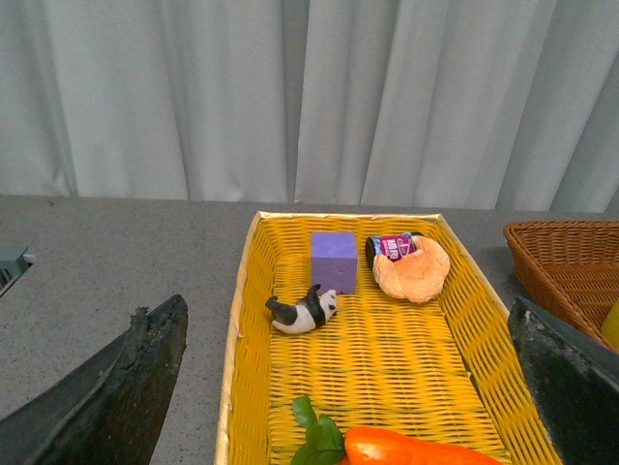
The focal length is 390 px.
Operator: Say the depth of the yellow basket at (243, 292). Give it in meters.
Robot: 0.416
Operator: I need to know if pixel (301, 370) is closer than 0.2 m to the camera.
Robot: no
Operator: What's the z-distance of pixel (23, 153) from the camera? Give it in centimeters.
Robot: 66.6
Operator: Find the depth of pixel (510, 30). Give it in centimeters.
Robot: 56.9
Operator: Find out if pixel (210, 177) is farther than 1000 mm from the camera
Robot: no
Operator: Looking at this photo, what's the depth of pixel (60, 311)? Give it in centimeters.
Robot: 47.0
